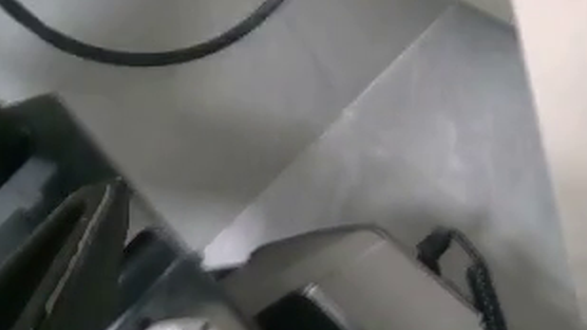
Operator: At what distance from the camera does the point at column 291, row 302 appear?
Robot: Maybe 67 centimetres.
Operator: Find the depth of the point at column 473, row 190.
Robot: Approximately 88 centimetres.
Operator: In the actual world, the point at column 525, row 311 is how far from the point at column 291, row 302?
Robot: About 32 centimetres.
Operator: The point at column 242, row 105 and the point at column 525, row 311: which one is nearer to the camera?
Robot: The point at column 525, row 311.
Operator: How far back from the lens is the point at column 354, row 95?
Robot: Somewhere near 103 centimetres.
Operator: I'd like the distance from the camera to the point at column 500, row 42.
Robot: Looks like 96 centimetres.
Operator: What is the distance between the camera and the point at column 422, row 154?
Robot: The depth is 94 centimetres.
